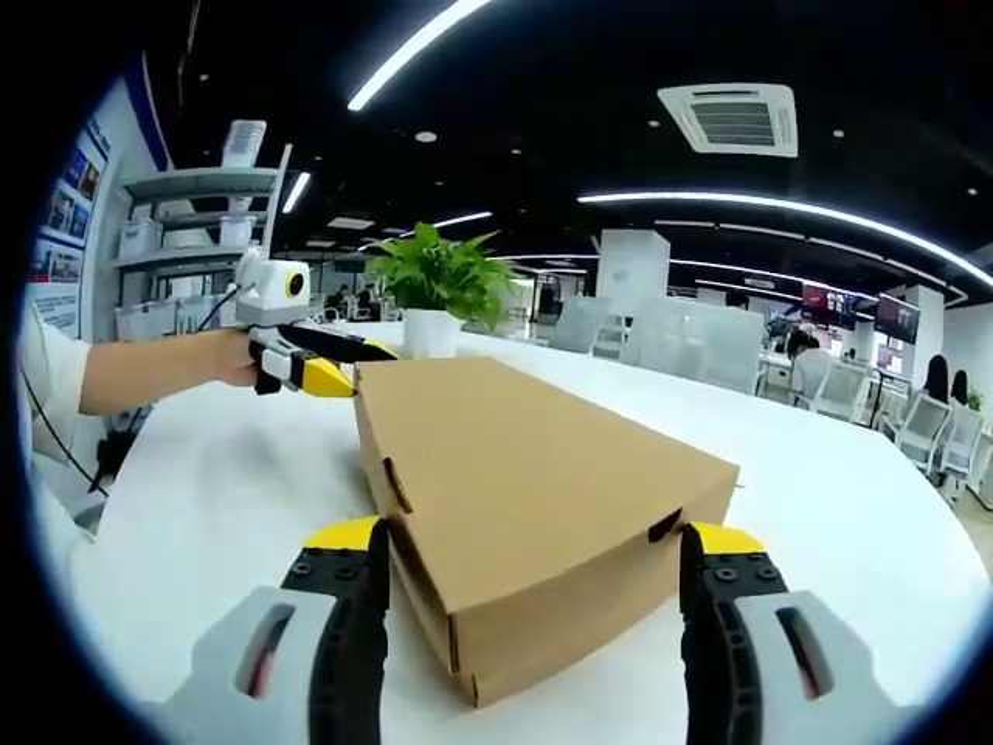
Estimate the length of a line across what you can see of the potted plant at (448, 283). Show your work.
True span ≈ 26.1 cm
Opposite edges: (398, 305), (500, 262)
Span in pixels = √((500 − 398)² + (305 − 262)²) = 111 px
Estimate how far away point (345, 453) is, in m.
0.305
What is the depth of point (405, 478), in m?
0.115
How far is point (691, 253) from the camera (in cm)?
511.4
